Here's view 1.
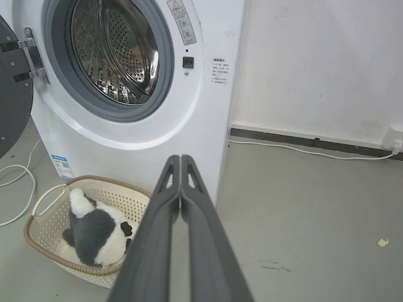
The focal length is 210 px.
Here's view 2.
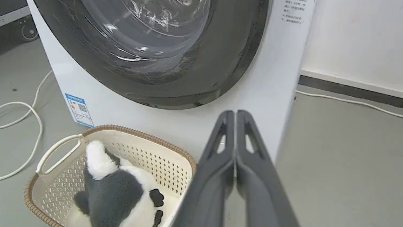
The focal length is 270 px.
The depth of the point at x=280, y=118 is 50.4 cm.
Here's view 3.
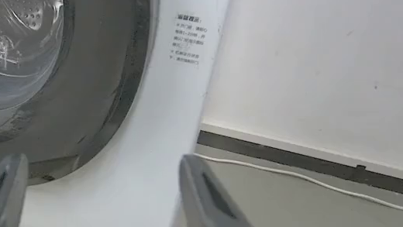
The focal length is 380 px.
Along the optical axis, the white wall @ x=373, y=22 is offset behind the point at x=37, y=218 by 36.3 cm.
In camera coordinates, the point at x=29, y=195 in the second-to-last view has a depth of 51.8 cm.
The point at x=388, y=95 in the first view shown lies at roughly 87.0 cm from the camera.
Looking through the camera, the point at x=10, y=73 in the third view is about 47.4 cm away.
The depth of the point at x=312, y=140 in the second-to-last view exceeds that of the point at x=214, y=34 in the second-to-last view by 40.5 cm.
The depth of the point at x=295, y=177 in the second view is 72.0 cm.
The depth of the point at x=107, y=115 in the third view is 38.6 cm.
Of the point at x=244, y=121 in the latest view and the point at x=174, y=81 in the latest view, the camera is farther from the point at x=244, y=121 in the latest view.
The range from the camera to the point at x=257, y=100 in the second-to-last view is 50.2 cm.
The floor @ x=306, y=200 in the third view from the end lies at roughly 79.1 cm from the camera.
